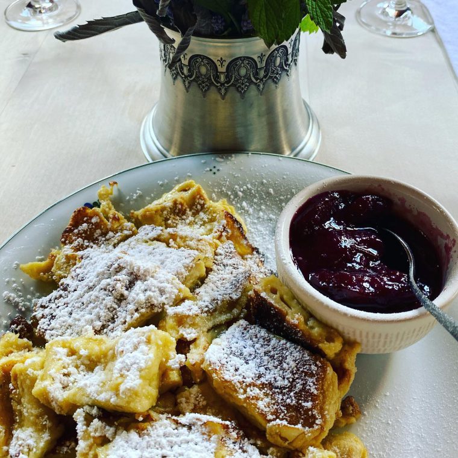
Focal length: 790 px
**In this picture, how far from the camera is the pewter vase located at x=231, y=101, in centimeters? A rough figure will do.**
The pewter vase located at x=231, y=101 has a depth from the camera of 46 centimeters.

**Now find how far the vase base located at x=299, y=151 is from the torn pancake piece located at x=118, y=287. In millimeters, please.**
The distance from the torn pancake piece located at x=118, y=287 to the vase base located at x=299, y=151 is 182 millimeters.

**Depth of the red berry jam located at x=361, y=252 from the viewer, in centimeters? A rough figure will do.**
The estimated depth of the red berry jam located at x=361, y=252 from the camera is 37 centimeters.

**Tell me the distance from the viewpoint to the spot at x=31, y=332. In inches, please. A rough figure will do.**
Relative to the camera, the spot at x=31, y=332 sits at a depth of 16 inches.

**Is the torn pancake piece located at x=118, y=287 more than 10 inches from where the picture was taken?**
yes

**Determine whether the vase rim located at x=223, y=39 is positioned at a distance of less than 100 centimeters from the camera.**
yes

